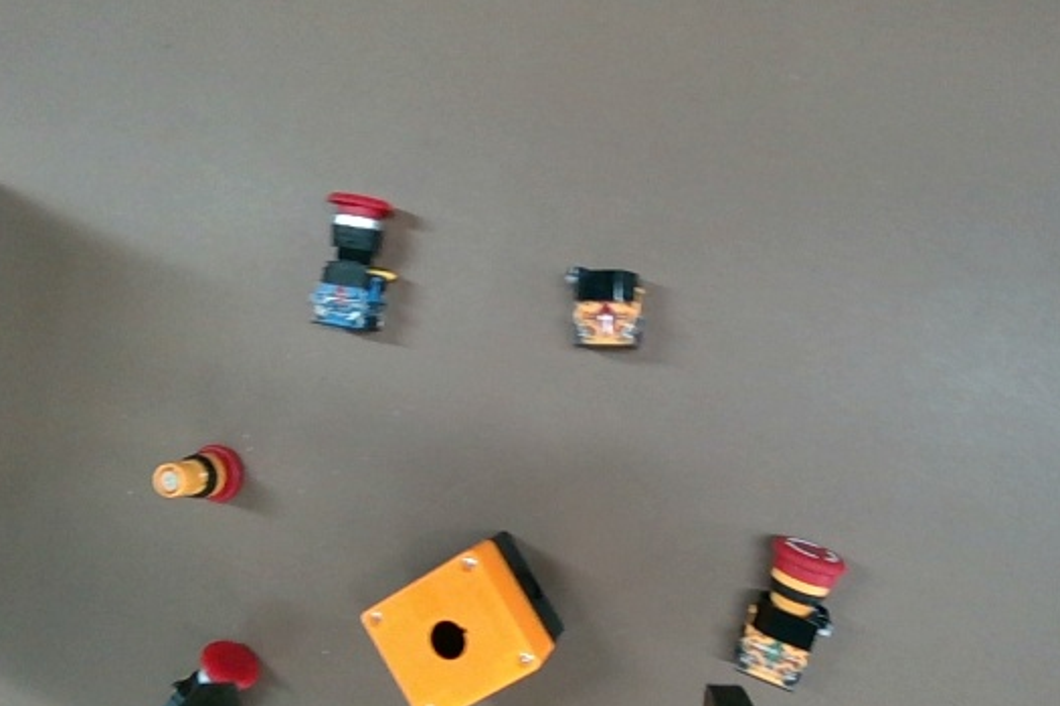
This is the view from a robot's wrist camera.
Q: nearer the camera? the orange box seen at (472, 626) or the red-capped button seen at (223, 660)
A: The orange box.
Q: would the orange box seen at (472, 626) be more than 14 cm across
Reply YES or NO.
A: NO.
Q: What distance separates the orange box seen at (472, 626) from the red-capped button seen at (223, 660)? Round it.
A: ~20 cm.
